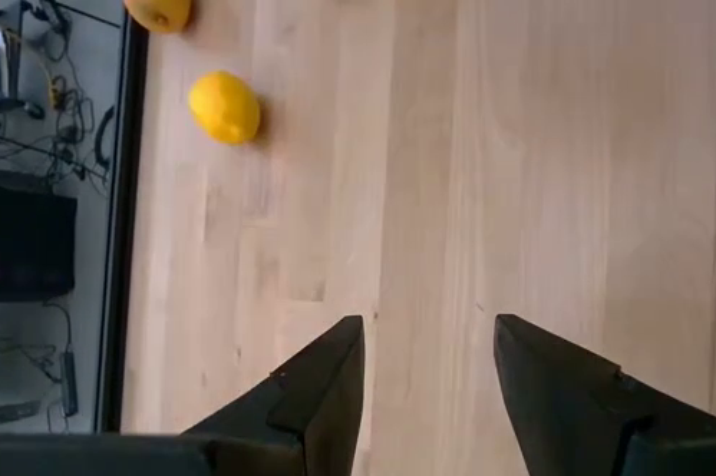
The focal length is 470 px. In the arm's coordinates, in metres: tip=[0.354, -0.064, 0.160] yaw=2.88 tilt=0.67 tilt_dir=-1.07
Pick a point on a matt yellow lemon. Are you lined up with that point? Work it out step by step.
Matt yellow lemon: pixel (223, 98)
Going straight down, the gripper lands at: (552, 327)
Gap right in the picture ≈ -0.224 m
Gap up in the picture ≈ 0.172 m
Picture right, in the arm's axes = (cos(yaw), sin(yaw)) = (cos(2.88), sin(2.88)) = (-0.966, 0.259)
Picture up, in the arm's axes = (-sin(yaw), cos(yaw)) = (-0.259, -0.966)
Move = gap right * picture right + gap up * picture up = -0.224 * (-0.966, 0.259) + 0.172 * (-0.259, -0.966) = (0.172, -0.224) m
Goal = tip + move = (0.354, -0.064) + (0.172, -0.224) = (0.526, -0.288) m
Distance to move = sqrt(0.172^2 + (-0.224)^2) = 0.282 m
Lined up (within 0.02 m)? 0.282 >= 0.02, so no
